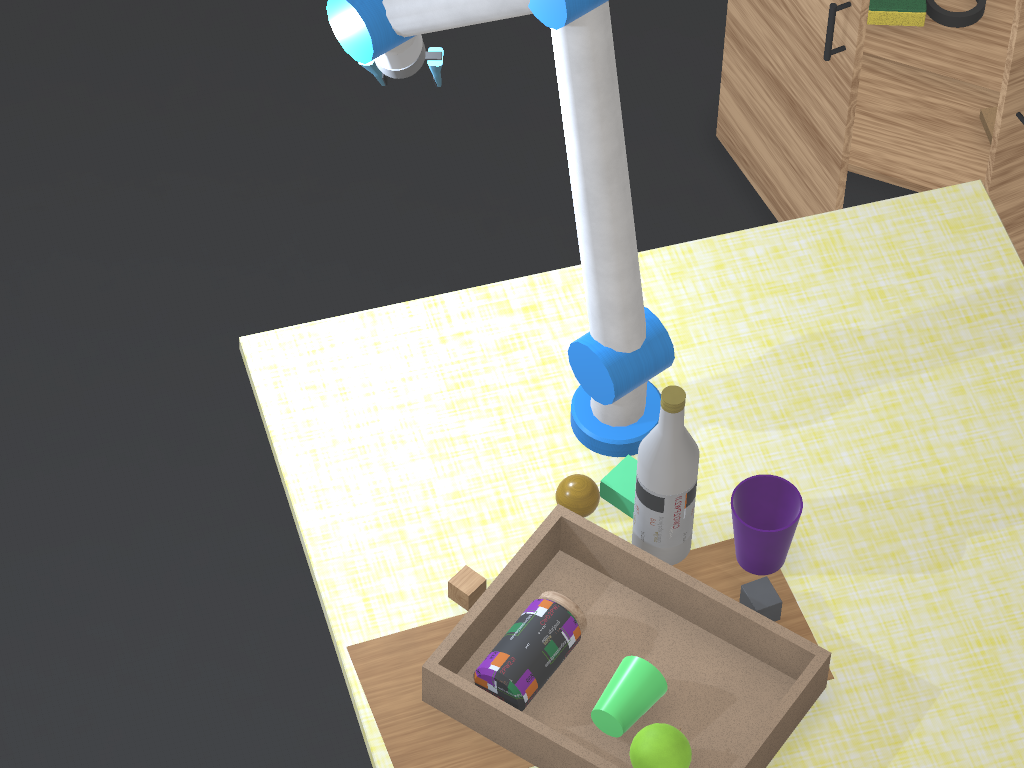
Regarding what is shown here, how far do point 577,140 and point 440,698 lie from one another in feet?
2.299

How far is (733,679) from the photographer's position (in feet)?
14.869

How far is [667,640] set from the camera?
14.985 ft

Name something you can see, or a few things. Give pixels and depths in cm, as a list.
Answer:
- bottle (666, 483): 450.7 cm
- jar (532, 649): 446.6 cm

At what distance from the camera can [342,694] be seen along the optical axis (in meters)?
5.415

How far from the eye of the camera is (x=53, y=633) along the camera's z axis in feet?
17.962

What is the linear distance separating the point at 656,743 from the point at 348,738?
1.069 metres

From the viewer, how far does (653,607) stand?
4599 millimetres

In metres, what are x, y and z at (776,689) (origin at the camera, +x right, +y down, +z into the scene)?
(0.327, 0.377, 4.524)

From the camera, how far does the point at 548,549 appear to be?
15.134 ft

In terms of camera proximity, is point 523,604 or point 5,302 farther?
point 5,302

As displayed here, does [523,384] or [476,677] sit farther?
[523,384]

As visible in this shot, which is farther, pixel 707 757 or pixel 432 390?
pixel 432 390

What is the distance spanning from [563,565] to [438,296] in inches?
18.71

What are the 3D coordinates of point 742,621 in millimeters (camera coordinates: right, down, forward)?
(284, 293, 4515)

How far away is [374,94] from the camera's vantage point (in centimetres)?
617.7

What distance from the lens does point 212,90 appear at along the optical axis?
617.6cm

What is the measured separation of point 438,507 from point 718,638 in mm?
406
